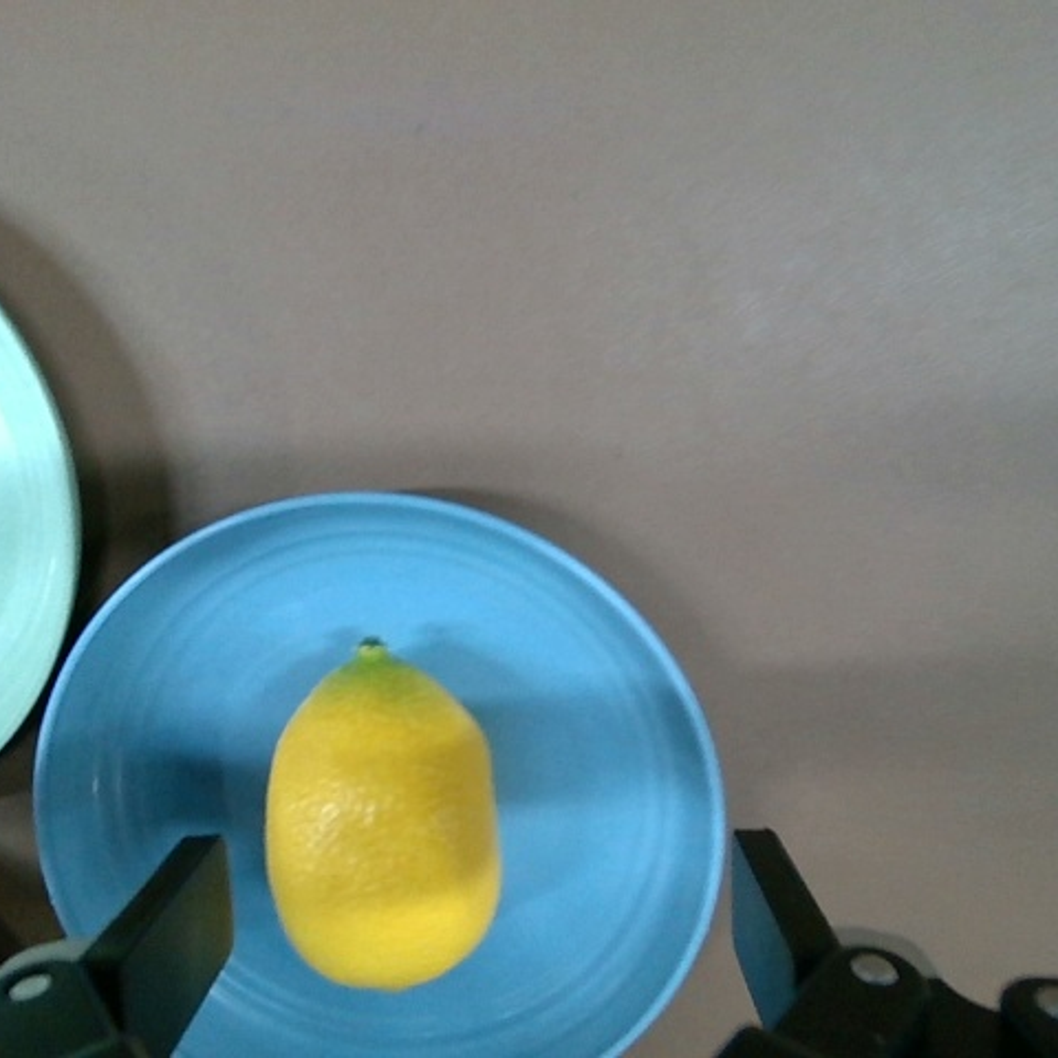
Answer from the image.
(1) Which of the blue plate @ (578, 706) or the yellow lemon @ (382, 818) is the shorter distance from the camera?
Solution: The yellow lemon.
